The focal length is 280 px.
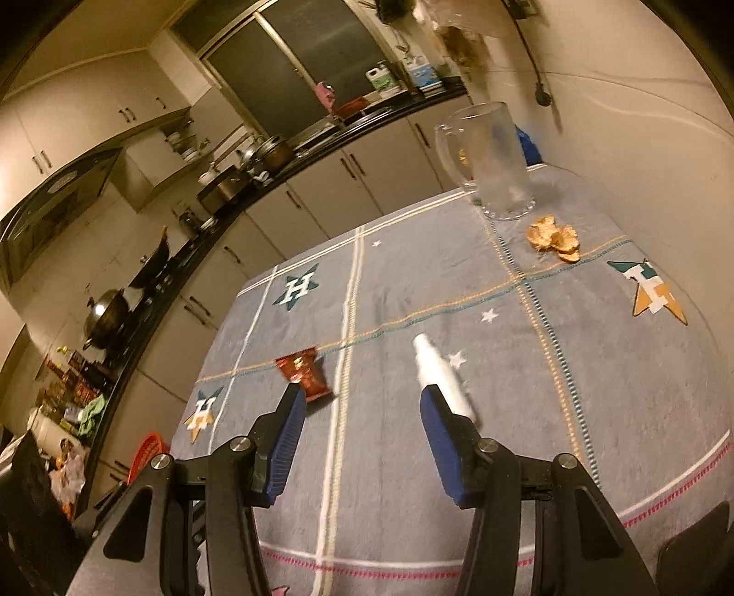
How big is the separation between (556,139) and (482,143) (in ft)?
1.379

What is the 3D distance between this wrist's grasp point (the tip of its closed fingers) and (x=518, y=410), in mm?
138

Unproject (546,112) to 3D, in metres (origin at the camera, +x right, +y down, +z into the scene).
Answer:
(0.436, -0.480, 0.420)

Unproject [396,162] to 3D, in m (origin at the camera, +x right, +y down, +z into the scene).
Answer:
(0.183, -0.792, 1.293)

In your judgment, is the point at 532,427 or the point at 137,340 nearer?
the point at 532,427

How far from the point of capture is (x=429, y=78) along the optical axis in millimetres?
1186

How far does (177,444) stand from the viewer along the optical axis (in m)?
0.368

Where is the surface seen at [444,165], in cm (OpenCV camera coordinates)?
(12.2, -22.1, 35.8)

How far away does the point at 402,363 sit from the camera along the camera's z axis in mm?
274

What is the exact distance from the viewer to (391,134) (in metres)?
1.181

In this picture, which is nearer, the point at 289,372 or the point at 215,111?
the point at 289,372

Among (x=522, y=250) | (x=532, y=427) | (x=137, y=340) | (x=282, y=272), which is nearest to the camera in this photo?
(x=532, y=427)

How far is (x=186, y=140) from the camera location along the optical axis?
1543mm

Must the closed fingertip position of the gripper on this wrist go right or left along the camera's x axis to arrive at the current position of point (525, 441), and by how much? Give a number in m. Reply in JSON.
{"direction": "right", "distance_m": 0.120}

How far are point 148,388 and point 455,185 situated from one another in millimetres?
1719

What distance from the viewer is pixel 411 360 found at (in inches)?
10.66

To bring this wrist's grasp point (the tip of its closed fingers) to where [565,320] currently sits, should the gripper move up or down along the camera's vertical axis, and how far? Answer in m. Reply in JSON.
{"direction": "up", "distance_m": 0.033}

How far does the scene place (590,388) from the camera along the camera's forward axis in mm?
158

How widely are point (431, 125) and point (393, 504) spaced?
146.4cm

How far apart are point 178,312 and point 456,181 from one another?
116.2cm

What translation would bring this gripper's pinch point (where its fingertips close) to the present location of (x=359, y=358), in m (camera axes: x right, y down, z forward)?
(-0.003, 0.010, 0.177)

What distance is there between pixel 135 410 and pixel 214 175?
1.443 m

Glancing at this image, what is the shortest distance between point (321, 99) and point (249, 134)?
670mm

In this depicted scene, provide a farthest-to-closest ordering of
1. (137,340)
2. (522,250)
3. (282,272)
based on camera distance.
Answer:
(137,340) → (282,272) → (522,250)

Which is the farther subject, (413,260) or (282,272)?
(282,272)

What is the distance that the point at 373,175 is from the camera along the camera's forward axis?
1360 mm

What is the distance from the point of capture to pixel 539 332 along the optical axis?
8.41 inches
